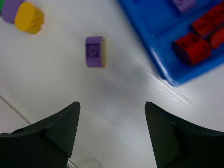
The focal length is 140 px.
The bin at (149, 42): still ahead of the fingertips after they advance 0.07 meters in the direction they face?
Yep

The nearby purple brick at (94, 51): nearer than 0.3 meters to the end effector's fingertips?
Yep

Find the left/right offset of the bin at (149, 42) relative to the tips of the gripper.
Right 2 inches

